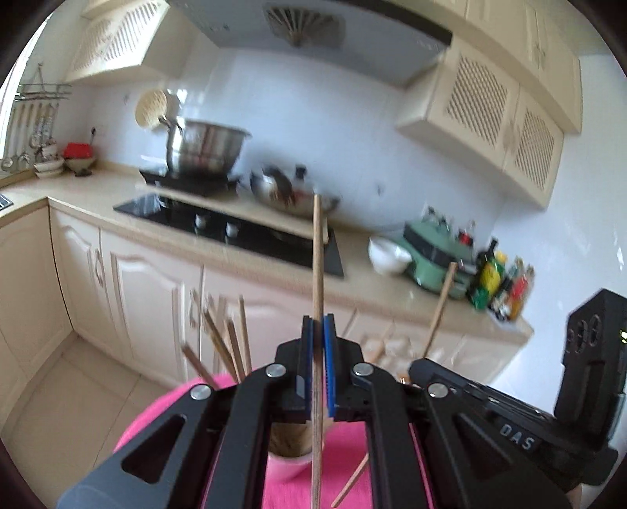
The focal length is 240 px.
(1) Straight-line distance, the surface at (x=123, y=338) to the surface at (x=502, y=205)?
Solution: 76.9 in.
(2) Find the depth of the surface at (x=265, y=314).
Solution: 24.1 in.
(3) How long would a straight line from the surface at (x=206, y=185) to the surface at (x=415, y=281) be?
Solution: 30.3 in.
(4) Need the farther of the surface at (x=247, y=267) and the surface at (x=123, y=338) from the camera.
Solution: The surface at (x=123, y=338).
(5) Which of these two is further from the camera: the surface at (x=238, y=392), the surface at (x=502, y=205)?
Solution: The surface at (x=502, y=205).
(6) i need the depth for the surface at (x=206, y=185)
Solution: 25.8 in.
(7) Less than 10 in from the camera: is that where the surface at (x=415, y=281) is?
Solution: No.
